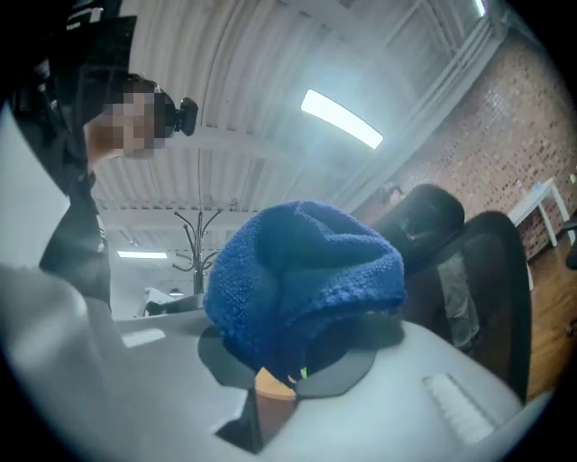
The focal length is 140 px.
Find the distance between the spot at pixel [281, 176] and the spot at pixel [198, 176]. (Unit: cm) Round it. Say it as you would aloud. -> One hundred thirty-six centimetres
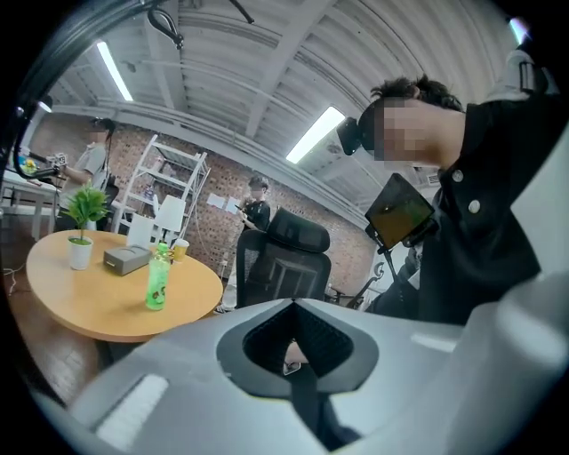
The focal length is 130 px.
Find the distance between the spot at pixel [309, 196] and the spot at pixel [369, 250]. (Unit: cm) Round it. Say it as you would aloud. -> Two hundred ninety-three centimetres
